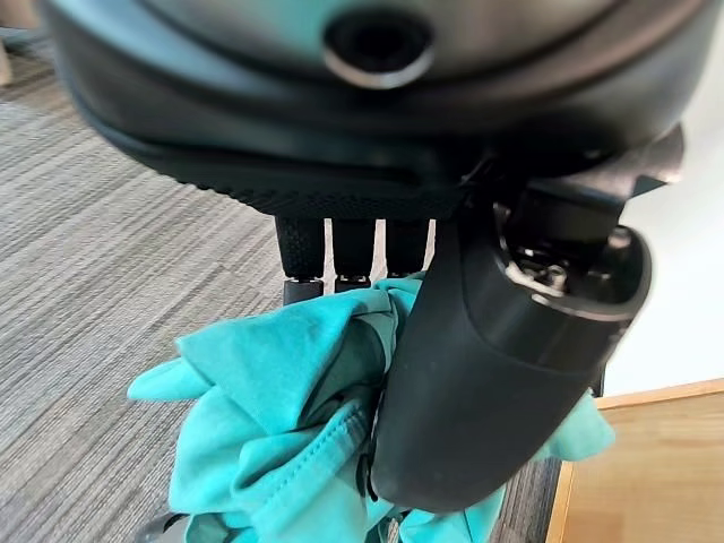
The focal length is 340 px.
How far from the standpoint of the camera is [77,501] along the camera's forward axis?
42.2 centimetres

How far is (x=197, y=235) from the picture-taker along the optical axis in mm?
655

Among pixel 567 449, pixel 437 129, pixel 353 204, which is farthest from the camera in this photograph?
pixel 567 449

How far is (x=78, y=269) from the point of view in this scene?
542 mm

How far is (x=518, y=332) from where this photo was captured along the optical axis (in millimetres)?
56

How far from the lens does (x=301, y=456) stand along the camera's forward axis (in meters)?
0.09

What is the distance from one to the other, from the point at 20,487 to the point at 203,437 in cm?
53.7

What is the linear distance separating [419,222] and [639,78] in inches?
2.84

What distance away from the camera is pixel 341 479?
9.5 centimetres

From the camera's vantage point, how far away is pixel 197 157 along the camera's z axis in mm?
55

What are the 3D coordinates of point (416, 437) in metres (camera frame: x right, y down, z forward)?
(0.009, 0.036, 0.080)

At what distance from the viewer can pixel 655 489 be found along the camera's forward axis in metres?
0.52

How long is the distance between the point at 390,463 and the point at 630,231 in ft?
0.25

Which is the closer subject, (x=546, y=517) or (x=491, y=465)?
(x=491, y=465)

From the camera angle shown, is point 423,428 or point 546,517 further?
point 546,517

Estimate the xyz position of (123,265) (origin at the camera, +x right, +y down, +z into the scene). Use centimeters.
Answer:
(-42.4, -3.2, 57.4)

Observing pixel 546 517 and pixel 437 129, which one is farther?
pixel 546 517

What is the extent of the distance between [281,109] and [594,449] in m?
0.12

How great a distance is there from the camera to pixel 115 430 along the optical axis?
47.2cm

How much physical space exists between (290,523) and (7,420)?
1.867 feet

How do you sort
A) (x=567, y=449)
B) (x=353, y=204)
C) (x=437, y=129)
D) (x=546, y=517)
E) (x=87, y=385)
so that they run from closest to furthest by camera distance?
(x=437, y=129) < (x=353, y=204) < (x=567, y=449) < (x=87, y=385) < (x=546, y=517)

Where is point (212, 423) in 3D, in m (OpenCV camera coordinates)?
(-0.043, 0.037, 0.090)

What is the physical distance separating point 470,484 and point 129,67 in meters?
0.10
